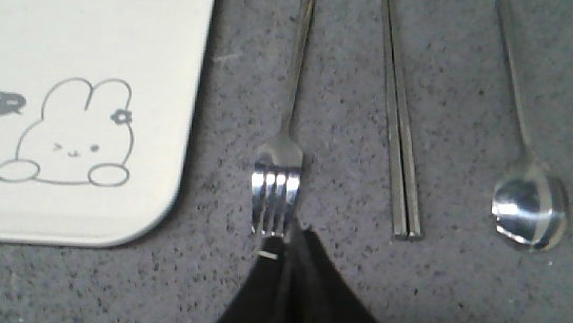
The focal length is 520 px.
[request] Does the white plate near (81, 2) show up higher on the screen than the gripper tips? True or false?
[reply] True
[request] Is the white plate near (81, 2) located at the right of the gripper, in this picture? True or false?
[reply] False
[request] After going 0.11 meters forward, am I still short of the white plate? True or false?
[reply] True
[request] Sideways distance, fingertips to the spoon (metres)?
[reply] right 0.121
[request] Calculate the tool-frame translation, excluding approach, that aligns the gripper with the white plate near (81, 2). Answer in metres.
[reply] left 0.137 and up 0.030
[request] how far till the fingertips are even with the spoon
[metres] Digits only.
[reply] 0.140
